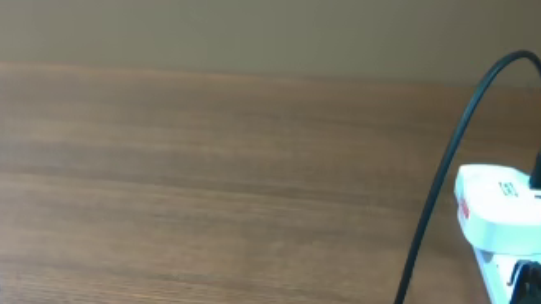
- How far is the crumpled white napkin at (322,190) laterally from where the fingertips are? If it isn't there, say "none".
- none
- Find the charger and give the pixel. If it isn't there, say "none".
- (518,212)
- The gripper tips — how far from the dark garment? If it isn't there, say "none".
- none
